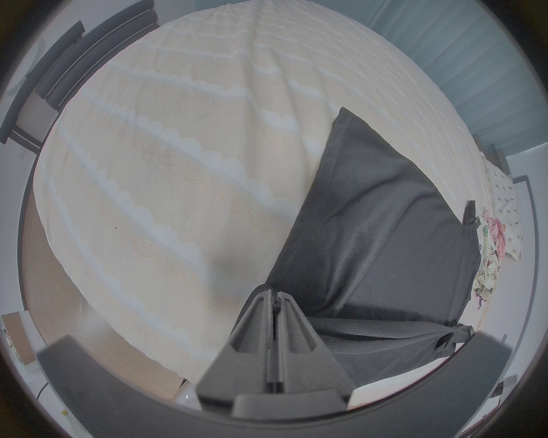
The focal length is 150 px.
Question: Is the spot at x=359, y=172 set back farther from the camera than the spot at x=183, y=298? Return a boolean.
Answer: True

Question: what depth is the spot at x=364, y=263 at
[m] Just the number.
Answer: 0.127

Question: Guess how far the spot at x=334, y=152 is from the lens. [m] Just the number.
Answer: 0.131

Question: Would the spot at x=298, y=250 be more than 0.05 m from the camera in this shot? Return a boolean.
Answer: True

